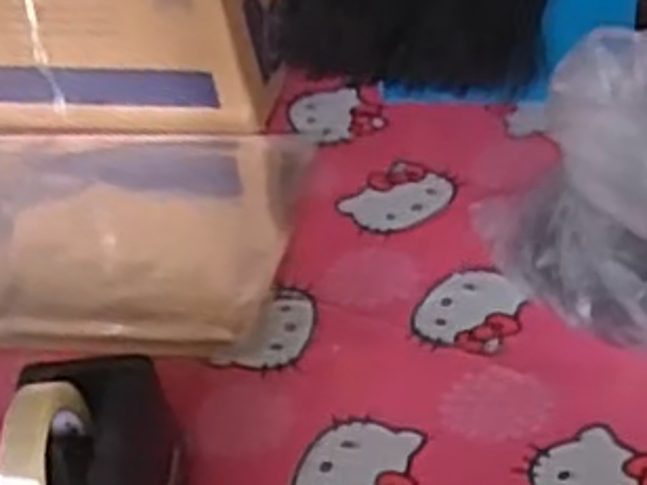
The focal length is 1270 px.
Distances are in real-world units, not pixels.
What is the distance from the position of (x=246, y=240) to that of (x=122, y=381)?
39.0 cm

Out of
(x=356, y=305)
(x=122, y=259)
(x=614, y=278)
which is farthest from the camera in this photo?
(x=122, y=259)

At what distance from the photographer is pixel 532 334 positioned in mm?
824

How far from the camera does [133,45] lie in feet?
3.40

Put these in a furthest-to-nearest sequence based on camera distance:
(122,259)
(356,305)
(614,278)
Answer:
(122,259), (356,305), (614,278)

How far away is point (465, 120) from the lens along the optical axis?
1.05 meters

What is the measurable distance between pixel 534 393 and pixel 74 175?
0.52m

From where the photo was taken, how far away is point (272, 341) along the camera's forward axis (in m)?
0.85

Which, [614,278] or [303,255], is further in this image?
[303,255]

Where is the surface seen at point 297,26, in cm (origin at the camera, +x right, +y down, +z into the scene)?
(-2.1, -18.1, 108.4)

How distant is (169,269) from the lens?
3.544 feet

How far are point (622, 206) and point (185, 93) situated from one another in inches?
17.87

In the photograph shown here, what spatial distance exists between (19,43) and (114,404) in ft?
1.58

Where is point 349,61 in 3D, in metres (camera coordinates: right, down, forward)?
(0.023, -0.151, 1.077)

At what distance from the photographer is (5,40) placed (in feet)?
3.57

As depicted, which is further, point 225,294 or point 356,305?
point 225,294

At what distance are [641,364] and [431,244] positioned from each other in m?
0.20

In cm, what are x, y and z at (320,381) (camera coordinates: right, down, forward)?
(-0.2, 9.0, 82.4)

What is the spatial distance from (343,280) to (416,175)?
132 mm

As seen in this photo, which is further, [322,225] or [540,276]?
[322,225]

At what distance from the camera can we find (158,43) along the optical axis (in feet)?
3.37

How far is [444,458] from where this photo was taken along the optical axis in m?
0.75

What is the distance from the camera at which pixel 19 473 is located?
630mm
